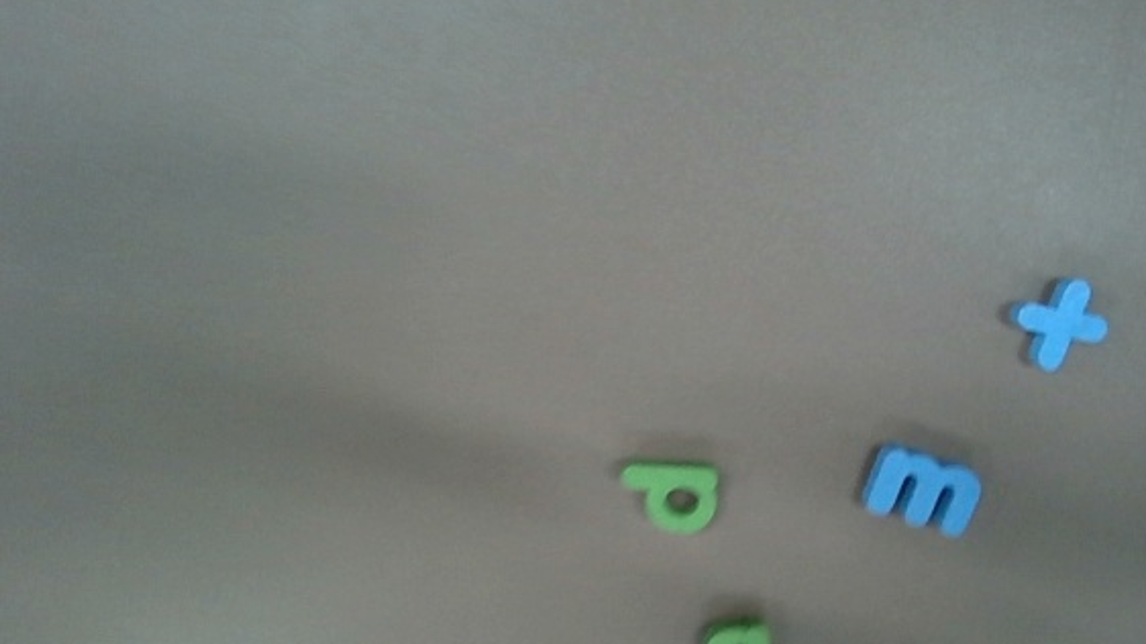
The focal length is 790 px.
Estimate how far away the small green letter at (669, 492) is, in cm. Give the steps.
Physical size ~ 2.5 cm
Edge pixels: (667, 530), (671, 463)
Apparent size = sqrt((671 - 667)**2 + (530 - 463)**2) = 67 px
Depth = focal length * physical size / apparent size = 790 * 2.5 / 67 = 29.5 cm
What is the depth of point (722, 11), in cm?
23.7
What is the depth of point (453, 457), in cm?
27.6
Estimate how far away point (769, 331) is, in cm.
26.4
